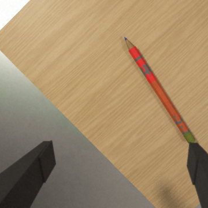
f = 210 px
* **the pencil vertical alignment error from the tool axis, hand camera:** Up: 4 mm.
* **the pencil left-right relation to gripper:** Right.
